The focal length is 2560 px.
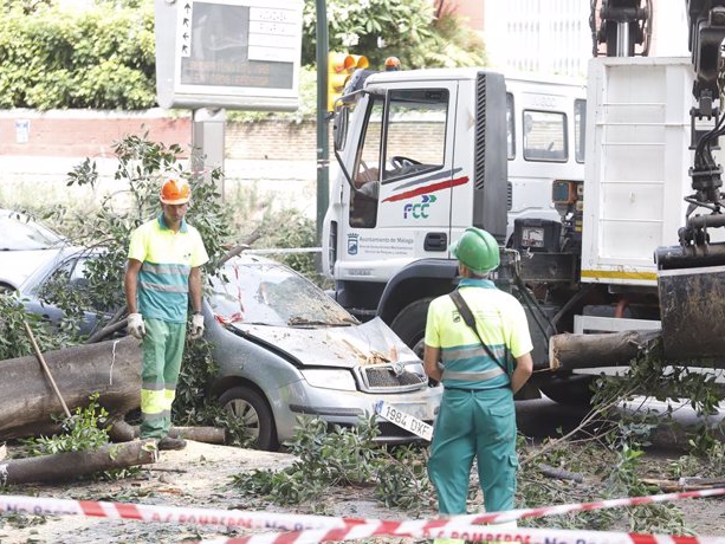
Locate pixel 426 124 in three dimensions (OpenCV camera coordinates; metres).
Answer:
(0.52, -1.20, 20.88)

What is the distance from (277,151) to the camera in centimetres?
5029

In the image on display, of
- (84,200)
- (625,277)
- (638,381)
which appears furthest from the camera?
(84,200)

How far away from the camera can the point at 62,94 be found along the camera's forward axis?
55708mm

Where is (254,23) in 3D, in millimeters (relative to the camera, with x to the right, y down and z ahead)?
(-1422, -3289, 33814)

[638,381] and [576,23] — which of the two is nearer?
[638,381]

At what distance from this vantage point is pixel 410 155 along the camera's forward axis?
70.0 feet

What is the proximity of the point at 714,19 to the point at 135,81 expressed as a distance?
132 ft

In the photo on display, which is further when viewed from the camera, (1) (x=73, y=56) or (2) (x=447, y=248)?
(1) (x=73, y=56)

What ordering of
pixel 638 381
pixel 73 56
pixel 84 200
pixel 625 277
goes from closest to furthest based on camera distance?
pixel 638 381 → pixel 625 277 → pixel 84 200 → pixel 73 56

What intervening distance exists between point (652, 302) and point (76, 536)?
21.9 ft

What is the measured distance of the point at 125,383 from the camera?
55.7 feet

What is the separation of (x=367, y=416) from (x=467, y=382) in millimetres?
4326

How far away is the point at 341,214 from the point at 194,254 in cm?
498

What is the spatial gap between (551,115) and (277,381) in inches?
213

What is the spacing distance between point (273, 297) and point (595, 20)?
3439 mm

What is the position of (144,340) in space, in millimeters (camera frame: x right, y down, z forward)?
(-1430, 447, 16818)

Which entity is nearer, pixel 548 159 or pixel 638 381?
pixel 638 381

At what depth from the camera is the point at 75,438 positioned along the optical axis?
599 inches

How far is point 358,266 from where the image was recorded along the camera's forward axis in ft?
72.3

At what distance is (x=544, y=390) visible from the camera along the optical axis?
21.3 metres

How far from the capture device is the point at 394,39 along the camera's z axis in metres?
54.3

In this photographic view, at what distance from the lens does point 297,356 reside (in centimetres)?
1772
